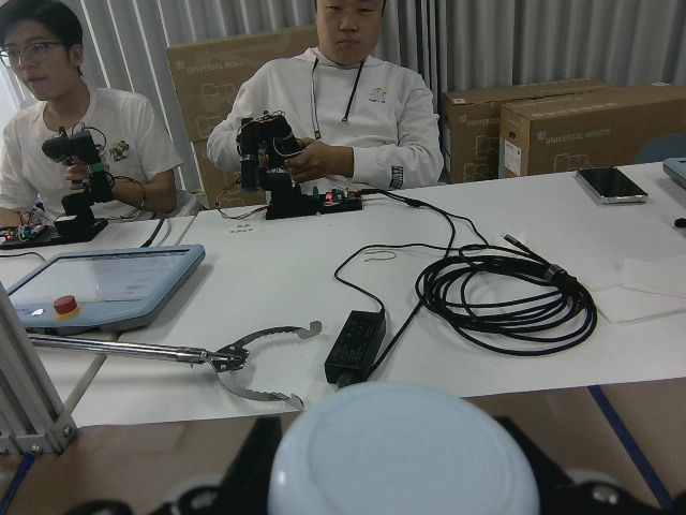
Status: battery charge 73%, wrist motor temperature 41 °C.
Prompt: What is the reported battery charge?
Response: 73%

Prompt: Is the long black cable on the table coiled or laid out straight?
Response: Mostly coiled

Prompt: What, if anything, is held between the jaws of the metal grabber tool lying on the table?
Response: Nothing

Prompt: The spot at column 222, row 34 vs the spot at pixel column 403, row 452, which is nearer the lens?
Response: the spot at pixel column 403, row 452

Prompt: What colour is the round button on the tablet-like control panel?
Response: Red

